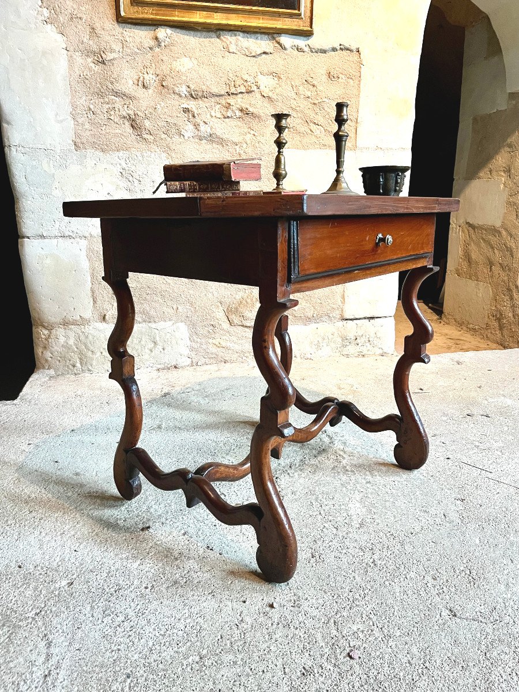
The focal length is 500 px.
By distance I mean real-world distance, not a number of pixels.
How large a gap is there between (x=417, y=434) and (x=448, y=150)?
4790 millimetres

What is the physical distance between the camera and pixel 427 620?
3.22 ft

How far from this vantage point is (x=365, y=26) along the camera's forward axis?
2.42m

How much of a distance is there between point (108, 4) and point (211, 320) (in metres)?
1.46

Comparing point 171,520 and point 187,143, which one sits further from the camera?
point 187,143

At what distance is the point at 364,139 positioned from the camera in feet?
8.36

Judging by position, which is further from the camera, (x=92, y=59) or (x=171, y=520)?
(x=92, y=59)

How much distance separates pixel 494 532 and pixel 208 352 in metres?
1.66

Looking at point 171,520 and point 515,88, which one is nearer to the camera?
point 171,520

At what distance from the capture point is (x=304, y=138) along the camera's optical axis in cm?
248

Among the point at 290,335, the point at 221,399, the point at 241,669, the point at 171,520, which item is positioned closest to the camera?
the point at 241,669

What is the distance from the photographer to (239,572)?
3.67ft

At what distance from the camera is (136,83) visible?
2258 millimetres

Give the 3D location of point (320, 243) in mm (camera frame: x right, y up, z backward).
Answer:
(122, 205, -999)

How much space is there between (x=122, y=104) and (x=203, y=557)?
199 cm

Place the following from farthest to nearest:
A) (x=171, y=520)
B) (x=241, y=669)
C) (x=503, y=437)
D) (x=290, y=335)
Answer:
(x=290, y=335), (x=503, y=437), (x=171, y=520), (x=241, y=669)

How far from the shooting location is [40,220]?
90.0 inches

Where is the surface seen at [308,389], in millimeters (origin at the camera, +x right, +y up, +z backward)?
(217, -194, -2236)

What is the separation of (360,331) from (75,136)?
5.60 feet

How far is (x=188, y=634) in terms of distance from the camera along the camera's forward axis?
947 mm

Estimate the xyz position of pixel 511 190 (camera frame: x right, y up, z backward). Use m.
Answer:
(1.65, 1.01, -3.27)

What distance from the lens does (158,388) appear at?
228 cm

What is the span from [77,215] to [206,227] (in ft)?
1.13
